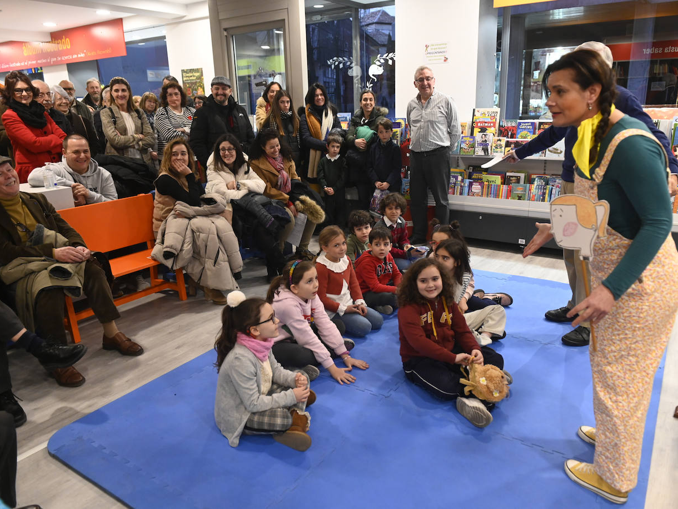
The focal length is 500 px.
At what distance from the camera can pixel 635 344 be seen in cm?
177

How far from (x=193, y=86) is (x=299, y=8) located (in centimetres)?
383

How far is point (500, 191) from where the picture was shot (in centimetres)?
550

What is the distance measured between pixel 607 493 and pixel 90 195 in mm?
4004

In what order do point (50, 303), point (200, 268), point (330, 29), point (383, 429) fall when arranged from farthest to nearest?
point (330, 29), point (200, 268), point (50, 303), point (383, 429)

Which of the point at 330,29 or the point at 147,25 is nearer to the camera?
the point at 330,29

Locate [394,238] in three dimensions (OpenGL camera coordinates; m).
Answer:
(0.51, 0.14, -4.56)

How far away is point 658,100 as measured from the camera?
19.2ft

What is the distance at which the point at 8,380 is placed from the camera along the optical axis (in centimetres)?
272

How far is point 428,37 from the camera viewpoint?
6133 mm

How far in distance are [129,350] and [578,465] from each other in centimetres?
275

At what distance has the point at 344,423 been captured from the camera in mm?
2554

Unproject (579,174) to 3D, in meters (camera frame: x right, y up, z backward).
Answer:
(0.88, 0.29, -1.84)

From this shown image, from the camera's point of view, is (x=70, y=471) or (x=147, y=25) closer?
(x=70, y=471)

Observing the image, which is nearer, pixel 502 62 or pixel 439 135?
pixel 439 135

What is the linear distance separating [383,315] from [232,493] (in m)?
2.04

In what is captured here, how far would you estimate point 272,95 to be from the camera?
583cm

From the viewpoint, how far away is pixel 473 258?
207 inches

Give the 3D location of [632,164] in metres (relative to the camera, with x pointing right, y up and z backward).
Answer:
(0.94, 0.29, -1.59)

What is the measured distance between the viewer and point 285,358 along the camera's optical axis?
2.96 meters

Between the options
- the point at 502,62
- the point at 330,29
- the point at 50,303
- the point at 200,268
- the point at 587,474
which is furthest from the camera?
the point at 330,29

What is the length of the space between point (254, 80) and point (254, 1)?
107 centimetres

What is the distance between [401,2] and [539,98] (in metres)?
2.15
